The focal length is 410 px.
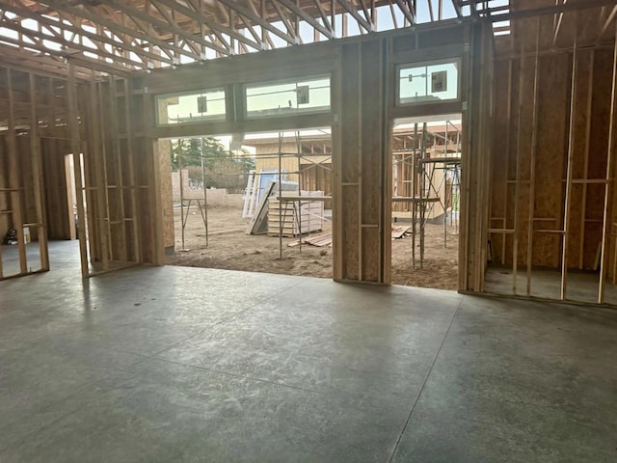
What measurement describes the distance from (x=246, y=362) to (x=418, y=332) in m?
1.80

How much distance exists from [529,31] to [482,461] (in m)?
6.95

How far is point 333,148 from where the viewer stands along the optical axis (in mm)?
6297

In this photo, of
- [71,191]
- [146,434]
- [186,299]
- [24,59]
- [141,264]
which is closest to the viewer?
[146,434]

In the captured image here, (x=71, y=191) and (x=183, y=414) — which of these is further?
(x=71, y=191)

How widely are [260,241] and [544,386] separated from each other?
31.4 ft

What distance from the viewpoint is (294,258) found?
9.41 metres

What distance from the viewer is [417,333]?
4188 mm

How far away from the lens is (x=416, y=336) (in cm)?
411

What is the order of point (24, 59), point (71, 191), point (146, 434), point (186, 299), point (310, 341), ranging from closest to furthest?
point (146, 434), point (310, 341), point (186, 299), point (24, 59), point (71, 191)

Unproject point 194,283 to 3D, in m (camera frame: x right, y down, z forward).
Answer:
(-1.82, 0.82, 6.55)

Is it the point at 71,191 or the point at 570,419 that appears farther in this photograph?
the point at 71,191

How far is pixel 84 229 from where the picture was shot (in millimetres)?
6637

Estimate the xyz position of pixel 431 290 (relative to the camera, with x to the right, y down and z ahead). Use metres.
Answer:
(1.75, 0.85, 5.87)

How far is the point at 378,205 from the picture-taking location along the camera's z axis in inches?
243

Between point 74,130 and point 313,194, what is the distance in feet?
25.4

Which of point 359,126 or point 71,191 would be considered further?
point 71,191

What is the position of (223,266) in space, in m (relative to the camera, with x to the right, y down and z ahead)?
(-1.75, 0.72, 8.44)

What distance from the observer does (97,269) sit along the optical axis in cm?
770

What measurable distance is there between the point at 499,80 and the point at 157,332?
22.1 feet

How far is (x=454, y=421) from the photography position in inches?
103

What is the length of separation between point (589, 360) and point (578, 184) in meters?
4.32

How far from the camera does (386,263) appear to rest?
20.4ft
